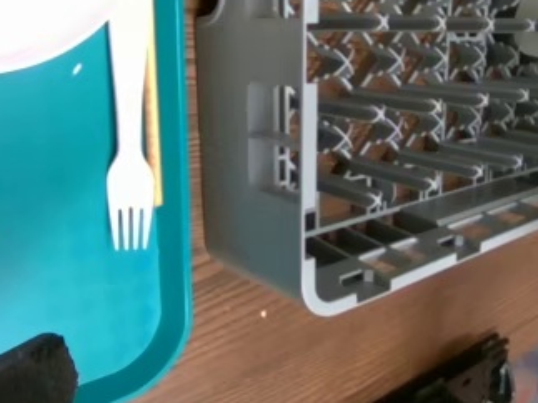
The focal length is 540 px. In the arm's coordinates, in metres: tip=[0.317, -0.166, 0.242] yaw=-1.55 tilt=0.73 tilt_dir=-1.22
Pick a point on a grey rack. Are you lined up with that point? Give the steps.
Grey rack: pixel (405, 144)
Where the gripper would land if lowered vertically: (21, 150)
Offset right in the picture ~ 0.279 m
Offset up in the picture ~ -0.027 m
Picture right, in the arm's axes = (cos(yaw), sin(yaw)) = (cos(-1.55), sin(-1.55)) = (0.021, -1.000)
Picture up, in the arm's axes = (-sin(yaw), cos(yaw)) = (1.000, 0.021)
Move = offset right * picture right + offset up * picture up = 0.279 * (0.021, -1.000) + (-0.027) * (1.000, 0.021) = (-0.021, -0.280) m
New position = tip + move = (0.317, -0.166) + (-0.021, -0.280) = (0.296, -0.446) m
Distance to move = sqrt((-0.021)**2 + (-0.280)**2) = 0.281 m
Lined up (within 0.02 m)? 0.281 >= 0.02, so no
